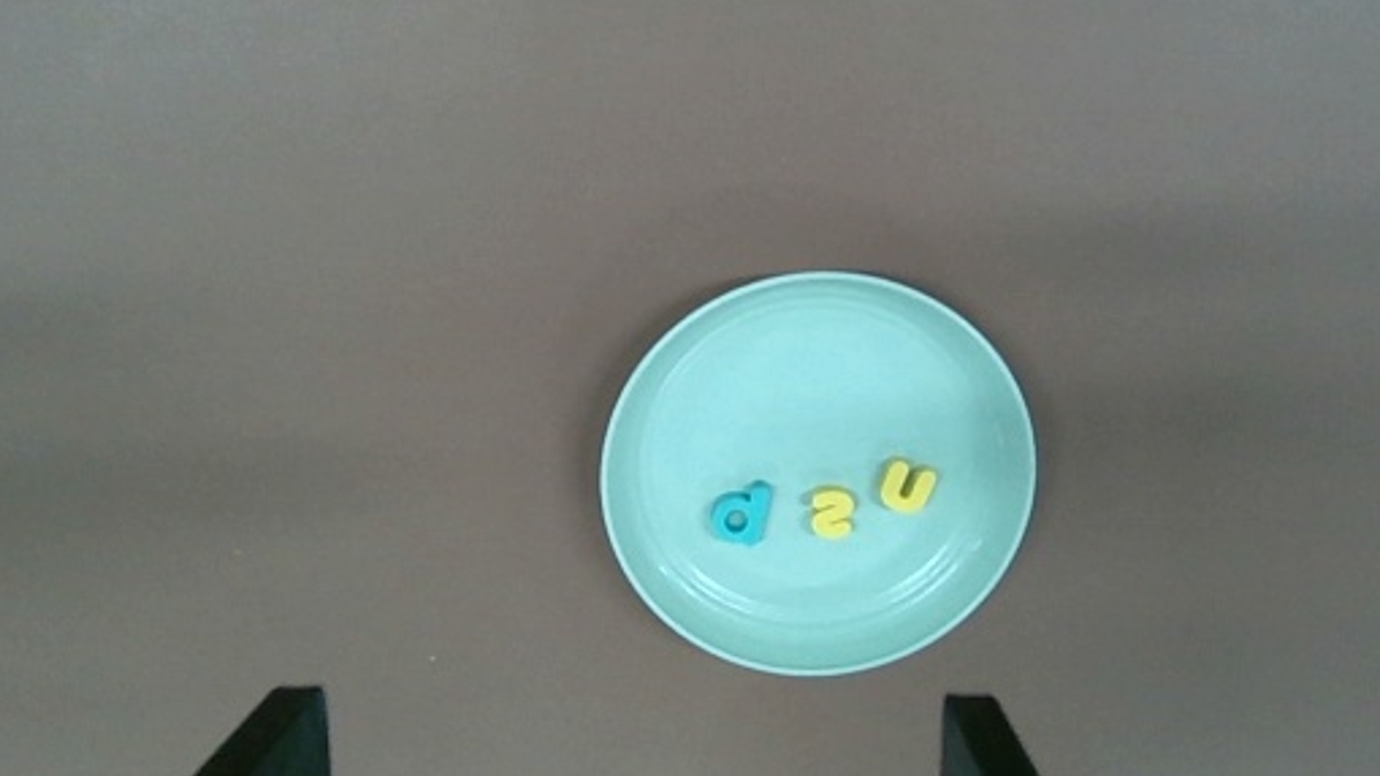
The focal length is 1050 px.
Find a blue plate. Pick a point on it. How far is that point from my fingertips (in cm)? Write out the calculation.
Where the fingertips would meet: at (645, 717), depth ≈ 16.4 cm
Blue plate: at (771, 413), depth ≈ 48.9 cm
Ahead = object depth − fingertip depth = 48.9 − 16.4 = 32.5 cm
Right of the fingertips ≈ 3.7 cm
Down from the fingertips ≈ -2.3 cm
Total distance = √(ahead² + right² + down²) = √(32.5² + 3.7² + (-2.3)²) = 32.8 cm
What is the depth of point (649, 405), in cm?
48.1
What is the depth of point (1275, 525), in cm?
51.3
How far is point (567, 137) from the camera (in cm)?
45.9
